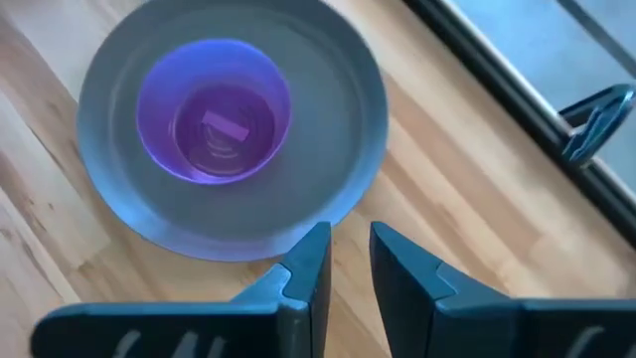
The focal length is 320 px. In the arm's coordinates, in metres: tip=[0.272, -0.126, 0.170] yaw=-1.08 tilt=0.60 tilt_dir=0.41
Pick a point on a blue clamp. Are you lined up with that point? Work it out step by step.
Blue clamp: at (596, 119)
Going straight down, the gripper lands at: (322, 250)
Offset right in the image ~ 0.262 m
Offset up in the image ~ 0.123 m
Image right, in the arm's axes = (cos(yaw), sin(yaw)) = (cos(-1.08), sin(-1.08)) = (0.471, -0.882)
Image up, in the arm's axes = (-sin(yaw), cos(yaw)) = (0.882, 0.471)
Move = offset right * image right + offset up * image up = 0.262 * (0.471, -0.882) + 0.123 * (0.882, 0.471) = (0.232, -0.173) m
Goal = tip + move = (0.272, -0.126) + (0.232, -0.173) = (0.504, -0.299) m
Distance to move = sqrt(0.232**2 + (-0.173)**2) = 0.289 m
Lined up (within 0.02 m)? 0.289 >= 0.02, so no
